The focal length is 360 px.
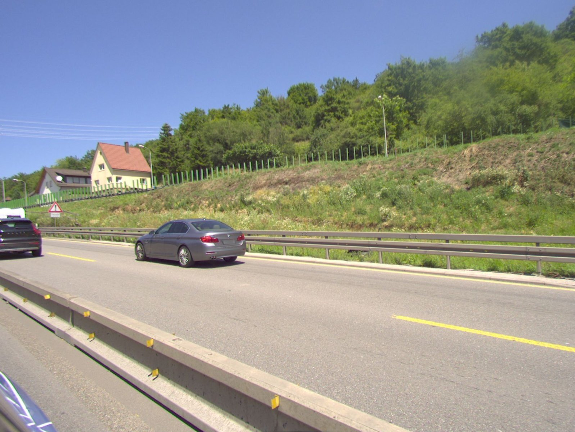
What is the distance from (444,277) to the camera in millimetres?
8077

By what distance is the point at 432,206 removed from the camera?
62.0 ft

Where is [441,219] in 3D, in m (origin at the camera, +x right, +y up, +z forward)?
(7.67, -0.19, 17.62)

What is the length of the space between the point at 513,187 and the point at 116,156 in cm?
6757

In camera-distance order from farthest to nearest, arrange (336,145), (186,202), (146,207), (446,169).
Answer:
(336,145), (146,207), (186,202), (446,169)

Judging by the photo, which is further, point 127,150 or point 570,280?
point 127,150

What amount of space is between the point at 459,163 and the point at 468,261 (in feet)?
43.0

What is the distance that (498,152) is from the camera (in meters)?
20.6

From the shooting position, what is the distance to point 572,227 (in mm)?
13921

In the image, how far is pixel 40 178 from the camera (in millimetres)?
79652

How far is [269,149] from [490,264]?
35.5 metres

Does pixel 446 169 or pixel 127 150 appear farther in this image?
pixel 127 150

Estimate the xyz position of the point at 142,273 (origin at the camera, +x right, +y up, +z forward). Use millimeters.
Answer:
(-3975, -1525, 9985)

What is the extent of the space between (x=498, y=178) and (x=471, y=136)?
1905cm

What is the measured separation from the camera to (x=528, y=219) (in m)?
15.6

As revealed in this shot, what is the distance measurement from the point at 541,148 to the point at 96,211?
41.7m

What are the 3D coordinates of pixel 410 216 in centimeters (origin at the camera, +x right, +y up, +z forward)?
(650, -3, 1873)

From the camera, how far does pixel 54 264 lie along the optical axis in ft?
42.3

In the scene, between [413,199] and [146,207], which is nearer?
[413,199]

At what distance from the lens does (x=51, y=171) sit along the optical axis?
3117 inches

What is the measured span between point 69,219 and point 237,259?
33.8m

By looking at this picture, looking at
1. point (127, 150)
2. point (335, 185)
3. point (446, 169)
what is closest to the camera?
point (446, 169)

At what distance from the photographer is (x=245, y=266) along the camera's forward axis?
10.8 m
